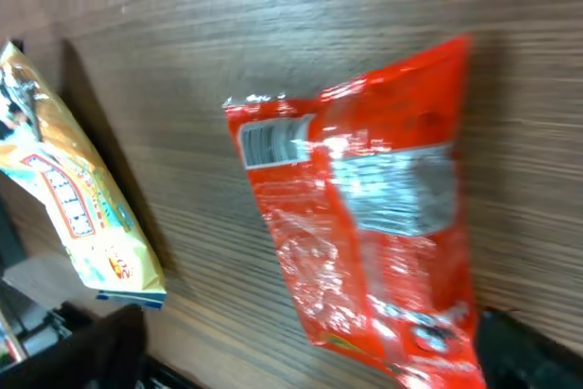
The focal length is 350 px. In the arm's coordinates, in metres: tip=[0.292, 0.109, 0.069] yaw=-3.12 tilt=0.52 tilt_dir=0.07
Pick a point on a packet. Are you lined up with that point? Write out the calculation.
Packet: pixel (347, 151)
Where the gripper would land: (376, 236)
Error right in the picture: about -0.013 m
Error up in the picture: about 0.031 m
Picture right, in the arm's axes = (cos(yaw), sin(yaw)) = (cos(-3.12), sin(-3.12)) = (-1.000, -0.022)
Picture up, in the arm's axes = (-sin(yaw), cos(yaw)) = (0.022, -1.000)
Move = error right * picture right + error up * picture up = -0.013 * (-1.000, -0.022) + 0.031 * (0.022, -1.000) = (0.014, -0.031) m
Goal = tip + move = (0.292, 0.109) + (0.014, -0.031) = (0.306, 0.078) m
Length of the move = sqrt(0.014^2 + (-0.031)^2) = 0.034 m
Lined up (within 0.02 m)? 0.034 >= 0.02, so no
